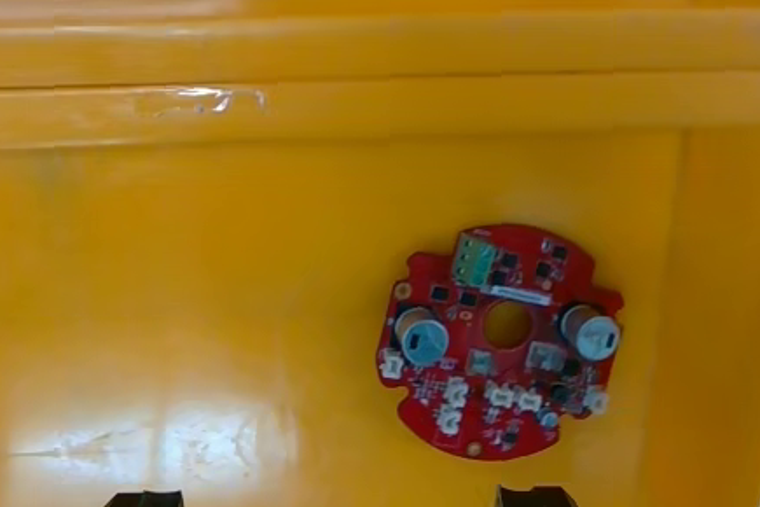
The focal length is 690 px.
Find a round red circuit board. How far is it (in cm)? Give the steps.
Pixel: (465, 369)
Edges: (476, 459), (521, 226)
Apparent span = √((521 − 476)² + (459 − 226)²) = 237 px
Physical span ≈ 9.2 cm
Depth = focal length × physical span / apparent span = 690 × 9.2 / 237 = 26.8 cm
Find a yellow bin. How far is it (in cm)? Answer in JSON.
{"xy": [261, 58], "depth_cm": 16.3}
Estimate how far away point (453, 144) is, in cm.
23.9
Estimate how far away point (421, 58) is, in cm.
16.6
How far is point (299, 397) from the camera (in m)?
0.266
